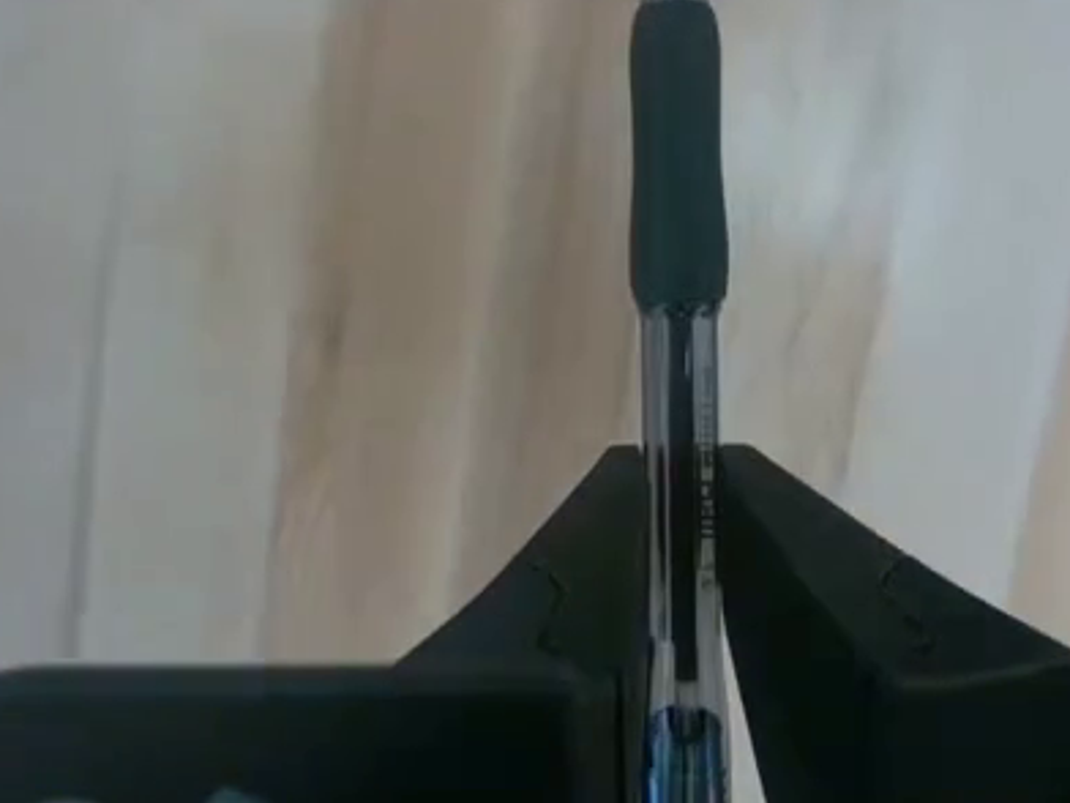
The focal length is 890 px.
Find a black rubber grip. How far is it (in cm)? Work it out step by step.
Location: (681, 266)
Edge pixels: (679, 1), (679, 304)
Size in pixels = 304 - 1 = 303 px
True size: about 3.4 cm
Depth = focal length * true size / size in pixels = 890 * 3.4 / 303 = 10.0 cm
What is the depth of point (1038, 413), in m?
0.203
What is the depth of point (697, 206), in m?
0.099
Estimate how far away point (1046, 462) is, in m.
0.204
